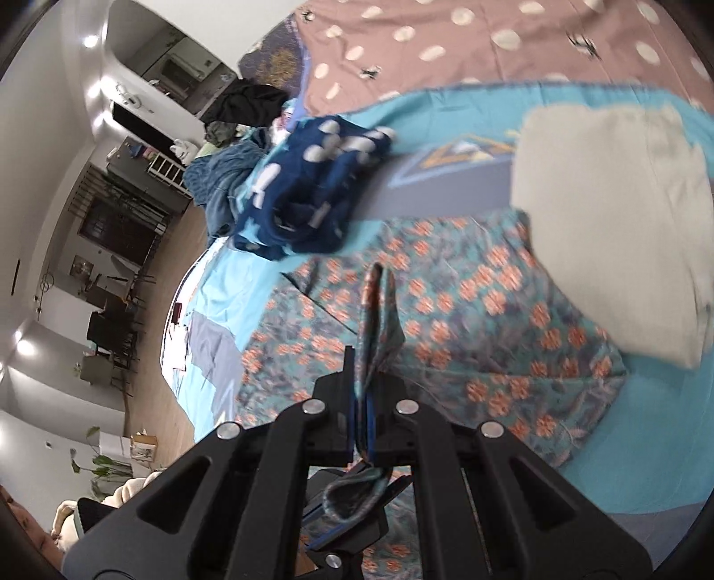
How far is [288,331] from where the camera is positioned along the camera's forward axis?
1.276 feet

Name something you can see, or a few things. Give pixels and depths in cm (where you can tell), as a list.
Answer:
- folded beige cloth (616, 223)
- floral garment (491, 312): 22.1 cm

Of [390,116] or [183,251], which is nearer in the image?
[390,116]

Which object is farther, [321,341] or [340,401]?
[321,341]

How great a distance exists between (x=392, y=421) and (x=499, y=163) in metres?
0.34

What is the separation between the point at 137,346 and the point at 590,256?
483.2cm

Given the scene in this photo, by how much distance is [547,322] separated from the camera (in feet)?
0.59

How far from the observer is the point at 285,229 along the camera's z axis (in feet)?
1.14

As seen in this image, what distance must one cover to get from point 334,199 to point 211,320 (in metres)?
0.62

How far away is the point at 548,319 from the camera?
7.08 inches

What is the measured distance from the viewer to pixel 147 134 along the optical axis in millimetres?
2649

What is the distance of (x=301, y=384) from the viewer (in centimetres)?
34.0

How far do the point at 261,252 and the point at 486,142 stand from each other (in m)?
0.42

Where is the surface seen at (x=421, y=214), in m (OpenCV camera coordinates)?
(0.082, -0.087, 0.332)

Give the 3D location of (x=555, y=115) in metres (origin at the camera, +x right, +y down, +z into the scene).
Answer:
(0.235, -0.198, 0.213)

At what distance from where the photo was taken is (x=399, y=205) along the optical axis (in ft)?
1.18

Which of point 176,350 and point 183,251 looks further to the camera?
point 183,251

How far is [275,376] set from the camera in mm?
373
